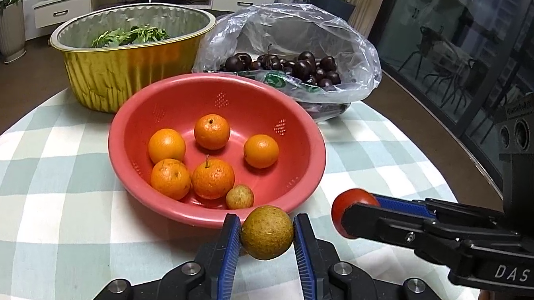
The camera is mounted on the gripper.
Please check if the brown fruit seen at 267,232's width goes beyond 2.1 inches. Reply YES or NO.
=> NO
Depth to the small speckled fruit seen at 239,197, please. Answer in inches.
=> 8.1 inches
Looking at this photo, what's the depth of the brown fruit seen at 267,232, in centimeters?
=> 10.9 centimeters
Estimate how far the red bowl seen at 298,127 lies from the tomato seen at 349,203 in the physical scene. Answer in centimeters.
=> 13.5 centimeters
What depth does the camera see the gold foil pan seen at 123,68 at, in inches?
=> 8.8 inches
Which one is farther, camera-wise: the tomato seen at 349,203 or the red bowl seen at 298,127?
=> The red bowl
